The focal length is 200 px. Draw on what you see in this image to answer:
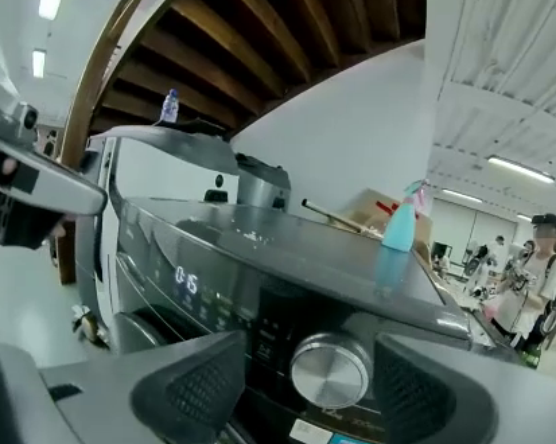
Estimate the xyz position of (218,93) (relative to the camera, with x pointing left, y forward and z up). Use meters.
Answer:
(0.500, 1.531, 1.047)

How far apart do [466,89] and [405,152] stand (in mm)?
1337

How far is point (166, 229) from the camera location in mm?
256

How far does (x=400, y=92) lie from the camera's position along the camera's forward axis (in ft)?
4.46

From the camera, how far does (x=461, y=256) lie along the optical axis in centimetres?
512.8

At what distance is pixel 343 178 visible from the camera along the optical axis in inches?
63.11

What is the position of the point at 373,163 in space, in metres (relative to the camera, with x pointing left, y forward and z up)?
(-0.762, 1.518, 0.489)

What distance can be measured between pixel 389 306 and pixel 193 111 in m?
1.91

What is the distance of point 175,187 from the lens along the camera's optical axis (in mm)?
651

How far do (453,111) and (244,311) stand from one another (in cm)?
336.1

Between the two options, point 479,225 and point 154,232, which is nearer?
point 154,232

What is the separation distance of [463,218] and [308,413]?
7656 mm

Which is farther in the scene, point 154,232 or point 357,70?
point 357,70

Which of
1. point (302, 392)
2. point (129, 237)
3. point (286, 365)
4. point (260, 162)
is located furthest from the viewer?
point (260, 162)

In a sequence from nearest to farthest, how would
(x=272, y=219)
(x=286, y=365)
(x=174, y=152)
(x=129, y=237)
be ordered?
(x=286, y=365), (x=129, y=237), (x=272, y=219), (x=174, y=152)

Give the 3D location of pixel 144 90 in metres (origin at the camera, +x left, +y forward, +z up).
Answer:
(1.003, 1.276, 0.974)

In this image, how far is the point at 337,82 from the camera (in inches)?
59.81

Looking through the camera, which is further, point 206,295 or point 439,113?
point 439,113

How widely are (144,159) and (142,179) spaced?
0.07 meters

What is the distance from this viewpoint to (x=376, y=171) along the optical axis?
151.9cm

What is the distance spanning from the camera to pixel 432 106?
1623 mm

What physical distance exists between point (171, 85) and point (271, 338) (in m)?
1.76

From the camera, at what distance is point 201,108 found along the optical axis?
1574 millimetres
